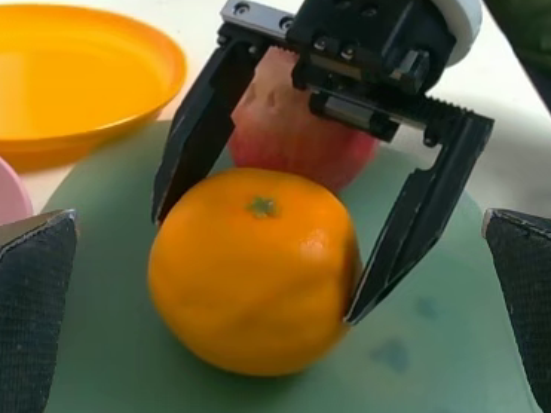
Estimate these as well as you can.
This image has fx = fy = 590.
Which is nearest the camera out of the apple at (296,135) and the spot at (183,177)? spot at (183,177)
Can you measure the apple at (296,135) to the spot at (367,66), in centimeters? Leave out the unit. 6.7
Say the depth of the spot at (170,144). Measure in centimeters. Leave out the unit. 21.2
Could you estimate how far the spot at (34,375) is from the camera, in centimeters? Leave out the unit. 7.9
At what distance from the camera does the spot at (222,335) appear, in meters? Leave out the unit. 0.182
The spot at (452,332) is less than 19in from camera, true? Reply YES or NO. YES
